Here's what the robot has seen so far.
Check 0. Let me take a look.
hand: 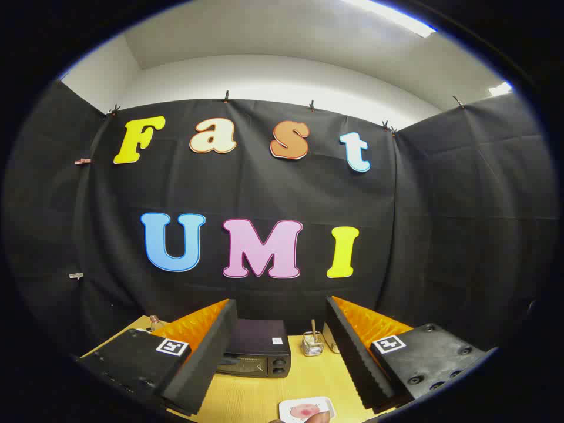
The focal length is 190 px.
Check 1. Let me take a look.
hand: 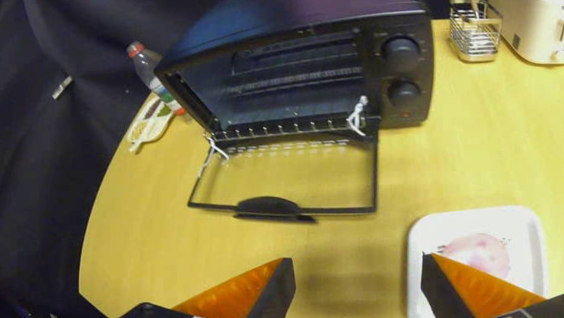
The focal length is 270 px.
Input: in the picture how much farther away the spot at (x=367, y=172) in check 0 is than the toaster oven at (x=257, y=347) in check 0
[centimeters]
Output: 49
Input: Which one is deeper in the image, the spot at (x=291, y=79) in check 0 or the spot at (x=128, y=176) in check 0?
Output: spot at (x=291, y=79) in check 0
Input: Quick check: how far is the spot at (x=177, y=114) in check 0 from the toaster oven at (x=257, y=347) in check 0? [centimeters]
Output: 126
